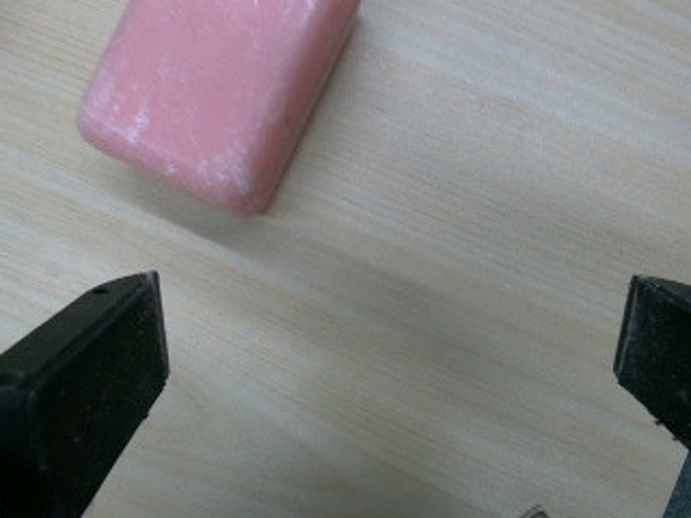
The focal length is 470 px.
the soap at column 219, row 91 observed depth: 11.9 cm.
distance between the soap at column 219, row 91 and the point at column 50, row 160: 7.2 cm.
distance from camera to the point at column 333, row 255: 14.6 cm.
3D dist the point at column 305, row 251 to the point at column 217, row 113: 4.9 cm.
